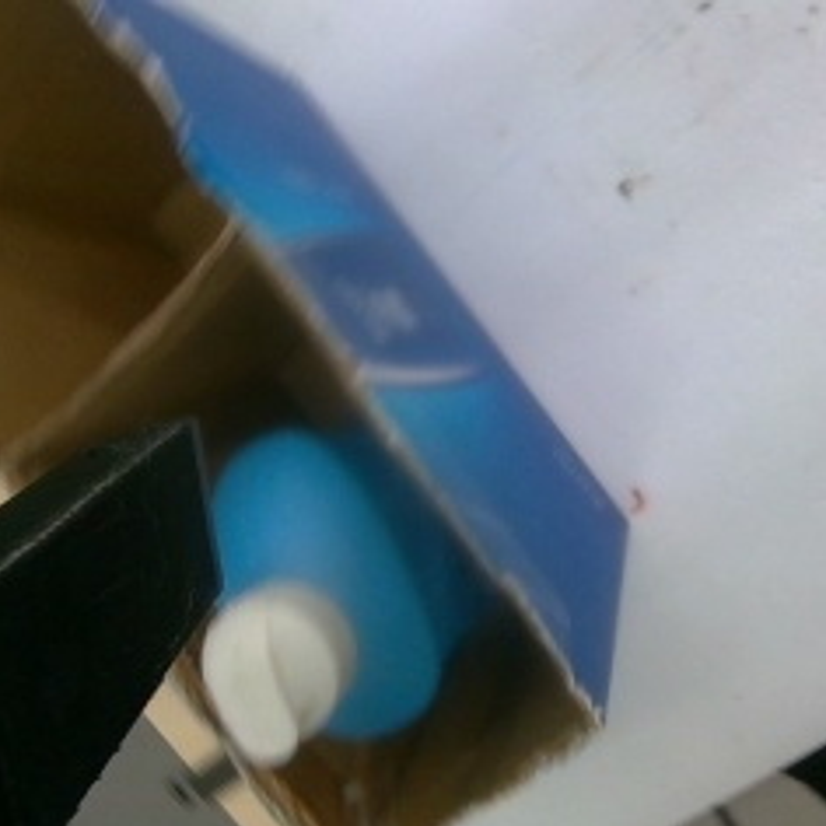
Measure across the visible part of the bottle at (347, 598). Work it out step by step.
Physical size ≈ 7.8 cm
Opposite edges: (338, 738), (359, 438)
Size in the image = √((359 - 338)² + (738 - 438)²) = 301 px
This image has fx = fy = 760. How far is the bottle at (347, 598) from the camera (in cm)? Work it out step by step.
Depth = focal length × physical size / size in the image = 760 × 7.8 / 301 = 19.7 cm
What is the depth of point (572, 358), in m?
0.34
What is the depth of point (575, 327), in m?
0.33
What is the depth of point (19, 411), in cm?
21.7
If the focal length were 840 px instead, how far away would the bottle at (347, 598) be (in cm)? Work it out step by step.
Depth = focal length × physical size / size in the image = 840 × 7.8 / 301 = 21.8 cm
